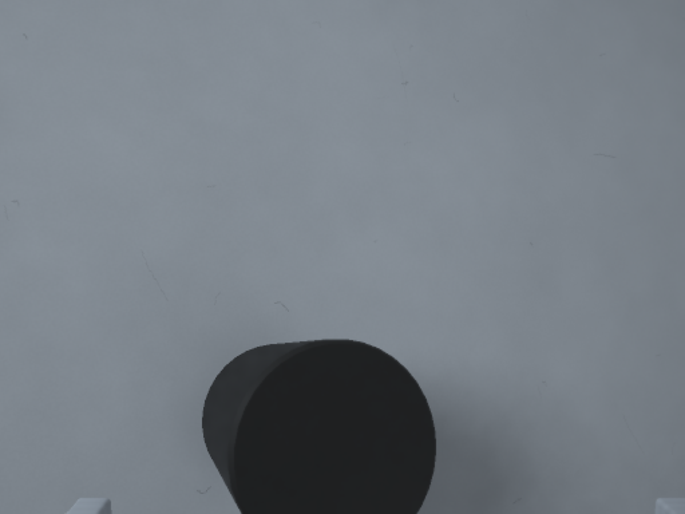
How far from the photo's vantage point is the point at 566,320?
215mm

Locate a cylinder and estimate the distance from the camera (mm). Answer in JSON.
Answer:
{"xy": [320, 430], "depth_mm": 113}

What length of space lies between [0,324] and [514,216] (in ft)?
0.570

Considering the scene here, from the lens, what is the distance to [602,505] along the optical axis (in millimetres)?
207

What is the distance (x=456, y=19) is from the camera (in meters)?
0.222

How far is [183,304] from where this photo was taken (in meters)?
0.173

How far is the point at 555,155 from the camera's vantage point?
0.226 meters

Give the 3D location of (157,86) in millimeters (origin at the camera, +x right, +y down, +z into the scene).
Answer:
(-59, -54, 181)

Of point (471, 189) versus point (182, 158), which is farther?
point (471, 189)

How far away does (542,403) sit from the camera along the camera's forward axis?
0.206 metres

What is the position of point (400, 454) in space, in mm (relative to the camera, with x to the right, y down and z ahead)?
(12, 41, 118)

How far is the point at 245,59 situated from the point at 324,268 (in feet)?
0.248

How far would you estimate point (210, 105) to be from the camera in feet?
0.608

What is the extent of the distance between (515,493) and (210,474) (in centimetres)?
10.5

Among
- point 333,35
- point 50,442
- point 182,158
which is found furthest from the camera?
point 333,35

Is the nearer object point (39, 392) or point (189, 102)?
point (39, 392)

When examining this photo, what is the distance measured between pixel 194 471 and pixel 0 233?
0.088 metres

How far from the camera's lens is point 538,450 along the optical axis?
202 millimetres
